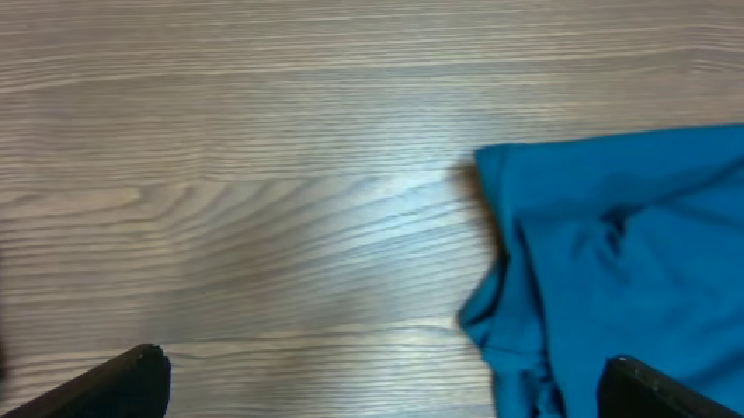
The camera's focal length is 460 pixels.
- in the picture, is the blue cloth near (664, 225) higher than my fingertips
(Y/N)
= Y
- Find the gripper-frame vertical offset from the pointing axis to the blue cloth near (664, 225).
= down by 10.3 centimetres
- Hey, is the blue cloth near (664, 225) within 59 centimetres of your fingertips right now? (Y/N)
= Y
